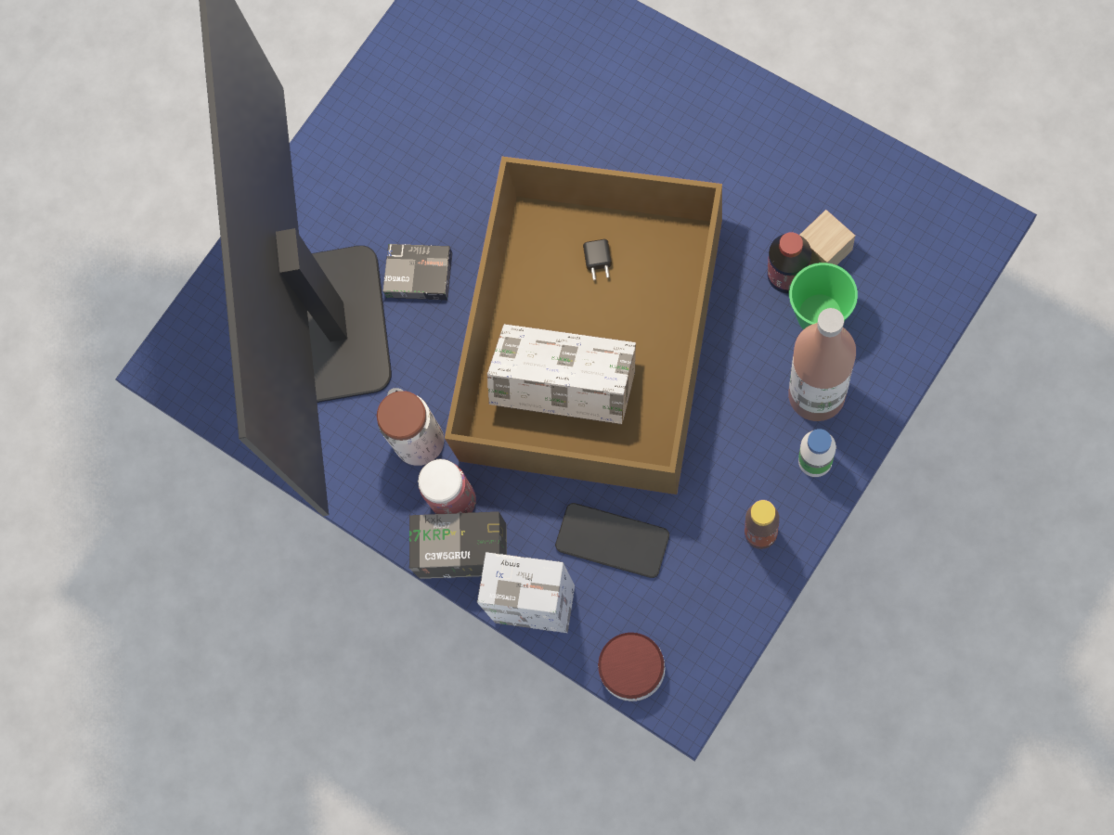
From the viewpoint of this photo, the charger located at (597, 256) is 2.26 m away.
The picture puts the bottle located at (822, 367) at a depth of 2.00 m.
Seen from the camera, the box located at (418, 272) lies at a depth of 2.28 m.
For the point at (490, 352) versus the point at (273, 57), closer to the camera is the point at (490, 352).
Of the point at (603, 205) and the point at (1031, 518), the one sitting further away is the point at (1031, 518).
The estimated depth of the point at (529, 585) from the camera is 2.00 m.
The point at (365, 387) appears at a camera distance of 2.26 m.
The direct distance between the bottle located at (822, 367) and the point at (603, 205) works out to 0.46 m.
